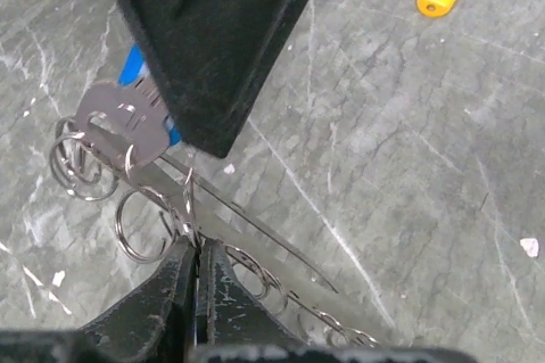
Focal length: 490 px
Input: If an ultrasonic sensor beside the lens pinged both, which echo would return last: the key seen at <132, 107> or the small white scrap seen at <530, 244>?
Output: the small white scrap
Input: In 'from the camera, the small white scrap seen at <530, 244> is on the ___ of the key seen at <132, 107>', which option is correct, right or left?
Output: right
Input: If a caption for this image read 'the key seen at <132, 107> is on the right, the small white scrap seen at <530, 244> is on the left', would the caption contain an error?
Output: yes
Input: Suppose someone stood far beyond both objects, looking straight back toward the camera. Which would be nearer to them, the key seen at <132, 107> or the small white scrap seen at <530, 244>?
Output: the small white scrap
